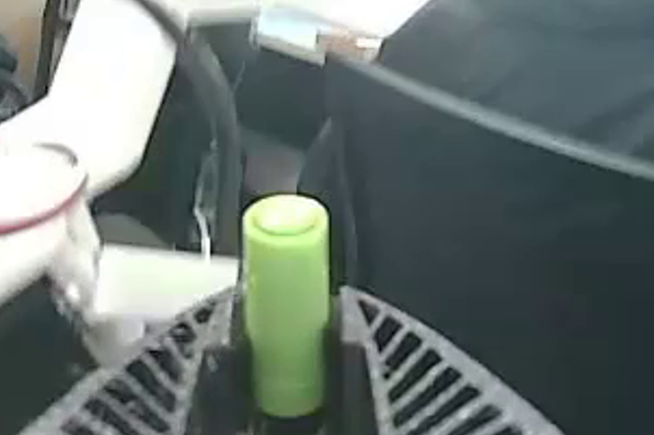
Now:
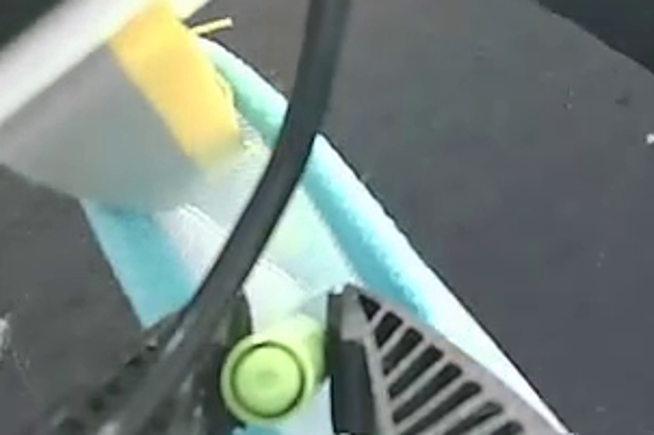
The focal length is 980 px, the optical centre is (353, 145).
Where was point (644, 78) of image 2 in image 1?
out of view
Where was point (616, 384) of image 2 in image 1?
out of view
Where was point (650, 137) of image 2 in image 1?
out of view
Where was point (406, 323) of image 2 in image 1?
on the gripper
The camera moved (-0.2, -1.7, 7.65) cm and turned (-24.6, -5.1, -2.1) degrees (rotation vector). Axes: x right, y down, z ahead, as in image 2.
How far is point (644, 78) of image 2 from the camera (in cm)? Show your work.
Match in image 1: out of view, so can't triangulate
Estimated depth ≈ 51.1 cm
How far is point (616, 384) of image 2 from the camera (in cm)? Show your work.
Match in image 1: out of view, so can't triangulate
Estimated depth ≈ 34.5 cm
